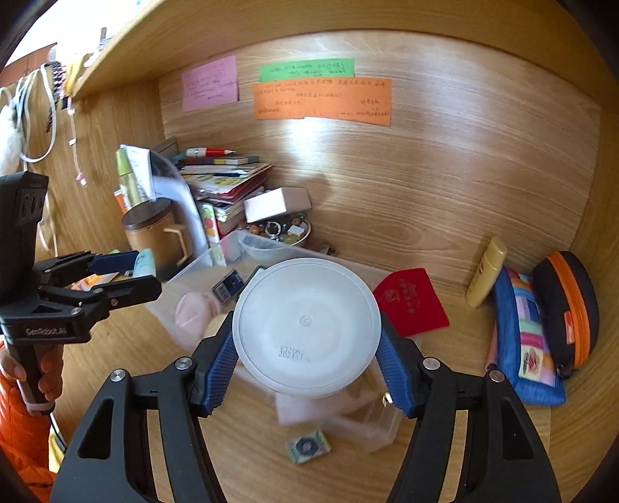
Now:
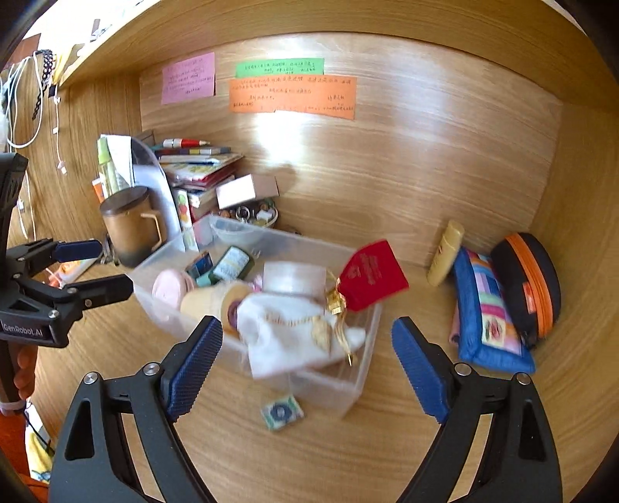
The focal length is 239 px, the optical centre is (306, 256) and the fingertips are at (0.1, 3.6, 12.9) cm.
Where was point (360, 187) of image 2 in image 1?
[397, 199]
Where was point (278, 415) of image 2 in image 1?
[304, 449]
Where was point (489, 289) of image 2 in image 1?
[530, 315]
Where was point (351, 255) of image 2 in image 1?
[389, 277]
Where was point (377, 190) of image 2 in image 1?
[414, 203]
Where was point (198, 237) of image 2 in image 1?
[226, 252]
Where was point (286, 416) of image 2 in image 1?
[312, 450]
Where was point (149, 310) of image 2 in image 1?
[173, 331]
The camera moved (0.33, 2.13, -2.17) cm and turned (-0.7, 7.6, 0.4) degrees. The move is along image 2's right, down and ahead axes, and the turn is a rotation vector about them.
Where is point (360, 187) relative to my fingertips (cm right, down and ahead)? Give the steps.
In image 1: (397, 199)
Lens distortion: small
With the camera's turn undone = (397, 199) rotated by (0.7, -7.6, -0.4) degrees = (362, 198)
Shift in y = 198 - 187 = 11 px
Pixels from centre = 198 - 256 = -58 px
Depth = (focal length * move down - pixels from centre * move ahead) / shift = (239 * 2.13 - (-58) * (-2.17)) / 11 = (509.07 - 125.86) / 11 = 383.21 / 11 = 34.8 cm
Right of the camera ≈ 8.2 cm
Down from the camera ≈ -10.6 cm
Offset = (right, down, depth) - fingertips = (8.2, -10.6, 34.8) - (0.1, 3.6, 12.9) = (8.1, -14.2, 21.9) cm
Between the fingers? no
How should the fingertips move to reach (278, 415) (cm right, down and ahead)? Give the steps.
In image 1: (304, 449)
Lens distortion: too large to triangulate
Estimated depth ≈ 17.6 cm
Right of the camera ≈ -2.5 cm
Down from the camera ≈ 14.0 cm
Offset = (right, down, depth) - fingertips = (-2.5, 14.0, 17.6) - (0.1, 3.6, 12.9) = (-2.6, 10.4, 4.7) cm
Between the fingers? no
